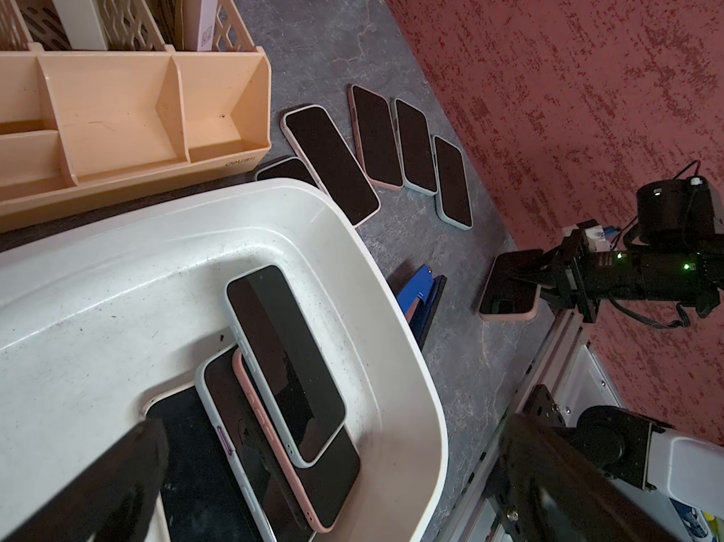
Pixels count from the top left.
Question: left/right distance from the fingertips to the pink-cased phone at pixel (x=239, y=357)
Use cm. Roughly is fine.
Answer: The lateral move that lines the hand up with the pink-cased phone at pixel (x=239, y=357) is 8 cm to the left.

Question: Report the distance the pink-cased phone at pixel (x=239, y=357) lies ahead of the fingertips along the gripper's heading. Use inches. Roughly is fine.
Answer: The pink-cased phone at pixel (x=239, y=357) lies ahead of the gripper tips, along the gripper axis, by 6 in.

